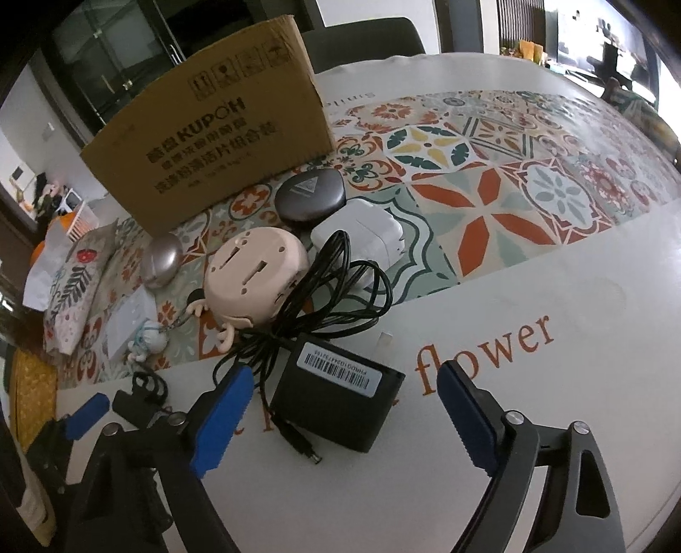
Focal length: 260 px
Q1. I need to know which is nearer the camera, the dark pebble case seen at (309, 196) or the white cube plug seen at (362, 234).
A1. white cube plug

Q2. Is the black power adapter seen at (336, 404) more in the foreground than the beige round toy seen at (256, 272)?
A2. Yes.

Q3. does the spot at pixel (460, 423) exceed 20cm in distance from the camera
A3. No.

